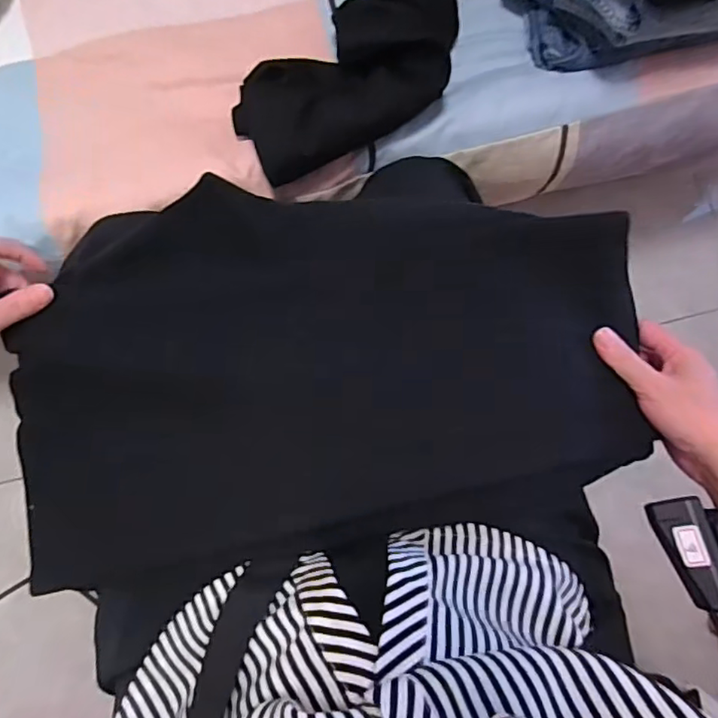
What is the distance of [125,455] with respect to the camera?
416 millimetres

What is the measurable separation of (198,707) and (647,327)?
410 millimetres

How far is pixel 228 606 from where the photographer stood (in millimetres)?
360

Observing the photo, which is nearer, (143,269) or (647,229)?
(143,269)

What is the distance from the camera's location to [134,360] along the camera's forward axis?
426 millimetres

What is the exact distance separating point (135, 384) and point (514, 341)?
29.8 centimetres

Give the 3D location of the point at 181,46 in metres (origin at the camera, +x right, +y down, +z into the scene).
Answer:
(-0.191, -0.339, 0.572)

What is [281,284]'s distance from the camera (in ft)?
1.475

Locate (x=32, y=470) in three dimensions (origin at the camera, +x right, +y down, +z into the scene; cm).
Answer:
(-23.4, 7.9, 39.3)

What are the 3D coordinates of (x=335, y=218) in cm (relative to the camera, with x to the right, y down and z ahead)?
(-2.0, -11.4, 44.8)

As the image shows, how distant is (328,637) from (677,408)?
286mm

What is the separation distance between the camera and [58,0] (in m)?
0.561

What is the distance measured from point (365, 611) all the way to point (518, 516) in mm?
143

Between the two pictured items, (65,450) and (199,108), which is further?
(199,108)

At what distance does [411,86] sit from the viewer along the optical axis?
519mm

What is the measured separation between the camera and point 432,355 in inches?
18.09

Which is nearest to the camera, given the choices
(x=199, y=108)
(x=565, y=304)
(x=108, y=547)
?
(x=108, y=547)

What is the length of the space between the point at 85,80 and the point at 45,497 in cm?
43.0

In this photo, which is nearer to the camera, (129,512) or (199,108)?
(129,512)

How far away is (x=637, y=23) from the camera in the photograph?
1.680 feet

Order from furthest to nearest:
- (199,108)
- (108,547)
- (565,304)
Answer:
(199,108) > (565,304) > (108,547)

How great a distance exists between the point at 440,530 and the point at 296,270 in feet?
0.733

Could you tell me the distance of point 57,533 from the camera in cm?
39.1
